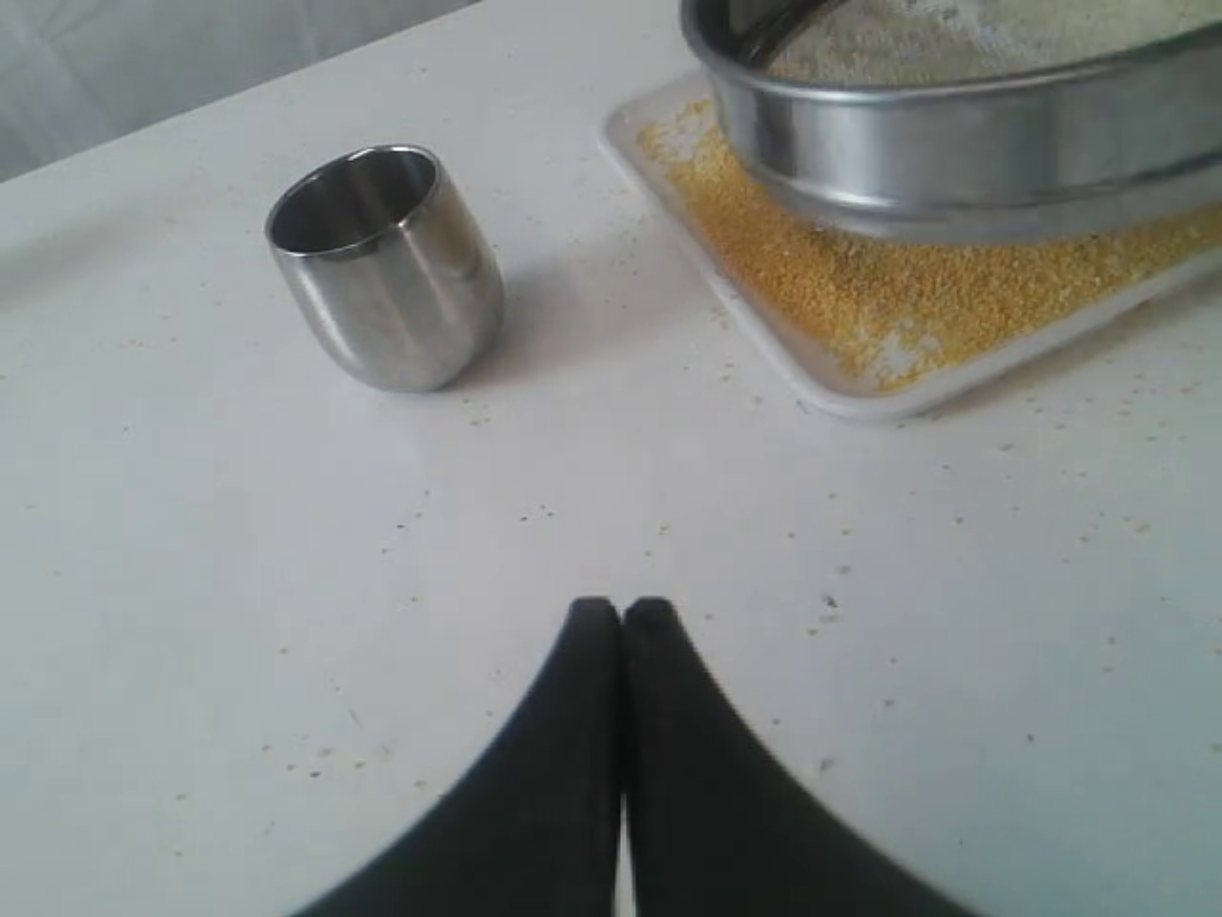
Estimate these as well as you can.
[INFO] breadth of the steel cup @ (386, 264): 7 centimetres
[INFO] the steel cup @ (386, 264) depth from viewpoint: 32 centimetres
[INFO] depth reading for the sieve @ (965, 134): 24 centimetres
